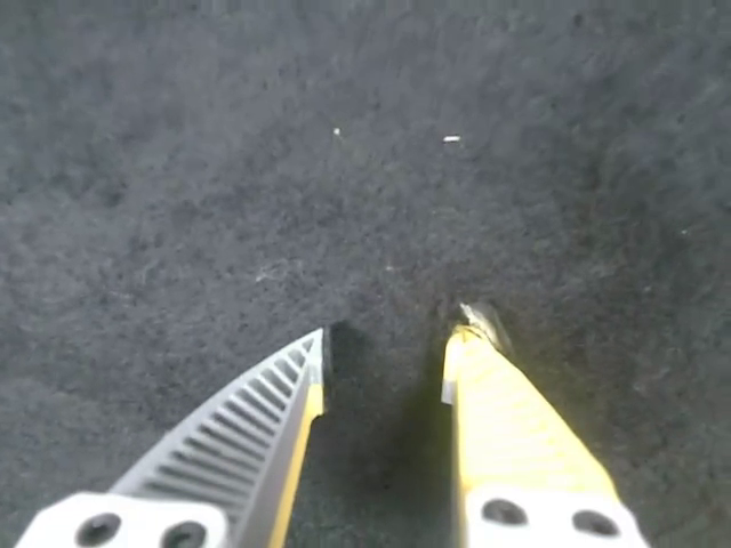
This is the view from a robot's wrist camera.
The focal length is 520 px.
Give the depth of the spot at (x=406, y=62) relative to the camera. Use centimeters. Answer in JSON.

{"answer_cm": 10.5}

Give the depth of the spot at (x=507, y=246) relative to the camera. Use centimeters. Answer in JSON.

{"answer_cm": 11.5}

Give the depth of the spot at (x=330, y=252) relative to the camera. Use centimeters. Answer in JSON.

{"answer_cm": 11.4}

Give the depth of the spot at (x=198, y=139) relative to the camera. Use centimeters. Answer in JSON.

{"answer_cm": 10.8}

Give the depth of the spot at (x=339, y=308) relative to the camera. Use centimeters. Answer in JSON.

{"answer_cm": 11.8}

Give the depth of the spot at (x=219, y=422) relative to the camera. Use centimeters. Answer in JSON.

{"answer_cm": 9.2}

